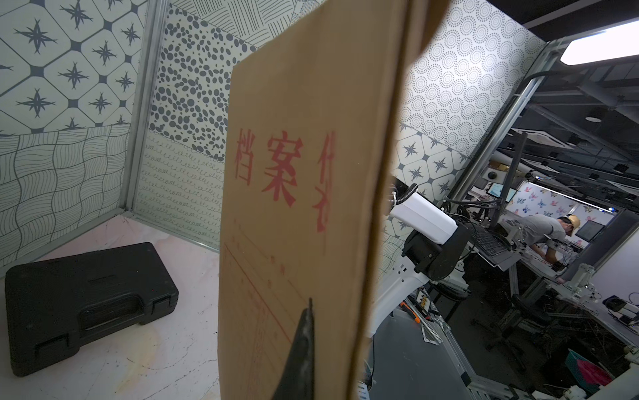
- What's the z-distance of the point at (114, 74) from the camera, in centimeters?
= 56.9
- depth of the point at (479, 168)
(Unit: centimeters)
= 71.6
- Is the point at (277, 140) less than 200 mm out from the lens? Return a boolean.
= True
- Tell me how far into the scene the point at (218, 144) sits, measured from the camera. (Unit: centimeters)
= 72.5
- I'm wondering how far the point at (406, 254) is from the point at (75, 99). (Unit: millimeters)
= 792
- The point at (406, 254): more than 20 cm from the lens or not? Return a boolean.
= True
